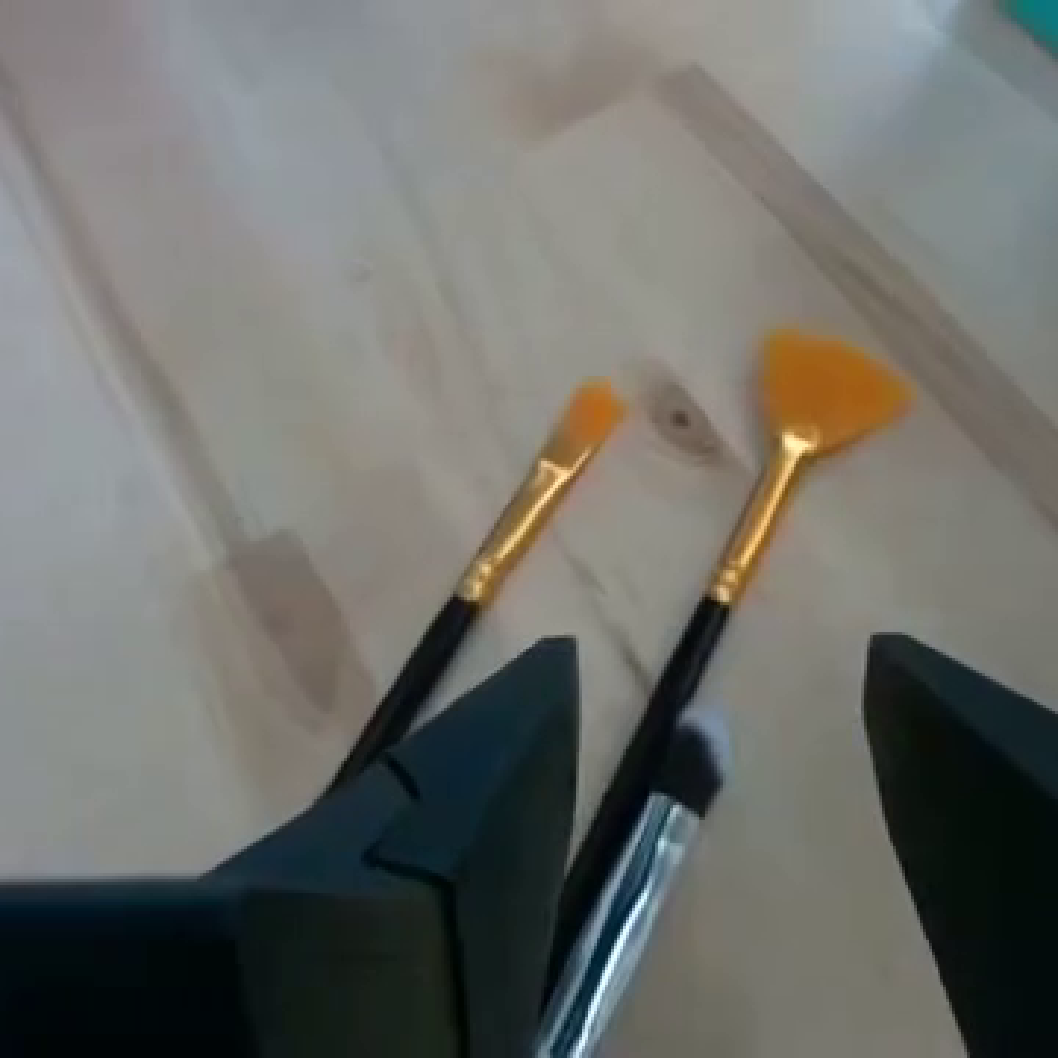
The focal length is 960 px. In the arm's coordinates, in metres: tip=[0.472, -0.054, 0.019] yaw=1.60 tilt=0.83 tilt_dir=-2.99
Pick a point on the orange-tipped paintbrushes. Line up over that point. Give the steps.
Orange-tipped paintbrushes: pixel (703, 630)
Spot straight below the gripper: (751, 738)
Offset right in the picture ≈ -0.007 m
Offset up in the picture ≈ 0.015 m
Picture right, in the arm's axes = (cos(yaw), sin(yaw)) = (cos(1.60), sin(1.60)) = (-0.029, 1.000)
Picture up, in the arm's axes = (-sin(yaw), cos(yaw)) = (-1.000, -0.029)
Move = offset right × picture right + offset up × picture up = -0.007 × (-0.029, 1.000) + 0.015 × (-1.000, -0.029) = (-0.015, -0.007) m
Target = tip + move = (0.472, -0.054) + (-0.015, -0.007) = (0.457, -0.061) m
Length of the move = √((-0.015)² + (-0.007)²) = 0.017 m
Lined up before the move (within 0.02 m)? 0.017 < 0.02, so yes
